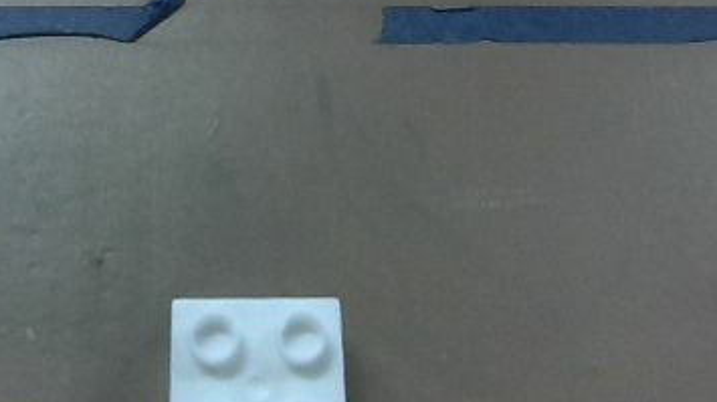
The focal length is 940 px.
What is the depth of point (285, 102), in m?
0.217
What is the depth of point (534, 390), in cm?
19.1
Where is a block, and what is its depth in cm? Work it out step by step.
Location: (257, 362)
Edges: (170, 391), (344, 391)
Apparent size = 344 - 170 = 174 px
Real size ~ 3.1 cm
Depth = focal length * real size / apparent size = 940 * 3.1 / 174 = 16.7 cm
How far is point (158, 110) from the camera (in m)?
0.215
